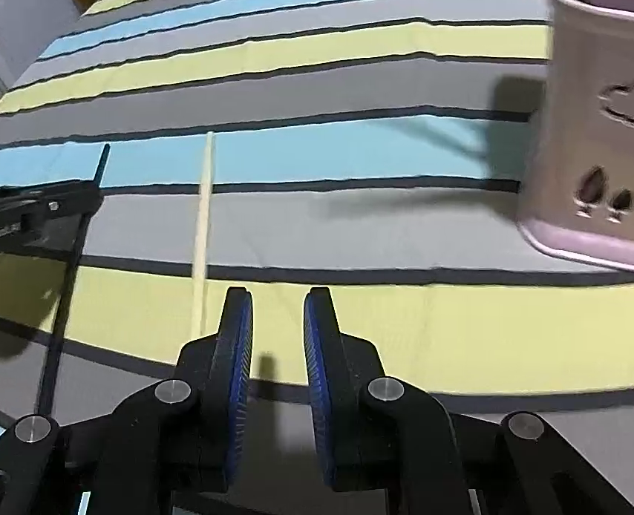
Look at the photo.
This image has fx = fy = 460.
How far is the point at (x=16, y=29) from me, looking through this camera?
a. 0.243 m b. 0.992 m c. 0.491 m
b.
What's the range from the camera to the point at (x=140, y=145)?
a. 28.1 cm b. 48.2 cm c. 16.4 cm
a.
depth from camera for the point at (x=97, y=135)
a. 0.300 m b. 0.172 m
a.
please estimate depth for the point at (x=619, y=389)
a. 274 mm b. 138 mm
b.
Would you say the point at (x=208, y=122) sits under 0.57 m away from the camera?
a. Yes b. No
a.
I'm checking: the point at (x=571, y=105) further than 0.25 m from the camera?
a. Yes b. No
b.
